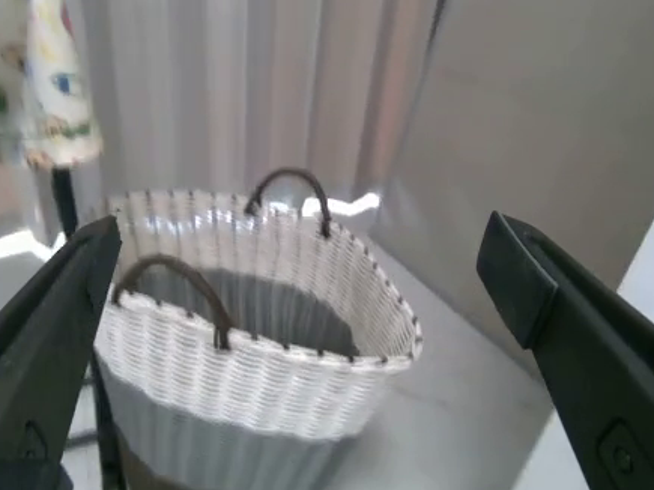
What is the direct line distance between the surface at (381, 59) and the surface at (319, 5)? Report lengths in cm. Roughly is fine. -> 28 cm
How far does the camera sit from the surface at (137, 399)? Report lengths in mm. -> 585 mm
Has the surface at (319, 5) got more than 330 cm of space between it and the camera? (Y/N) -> N
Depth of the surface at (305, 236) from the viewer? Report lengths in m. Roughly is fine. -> 0.78 m
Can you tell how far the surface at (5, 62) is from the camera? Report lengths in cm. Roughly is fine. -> 47 cm
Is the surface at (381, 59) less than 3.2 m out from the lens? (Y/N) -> Y
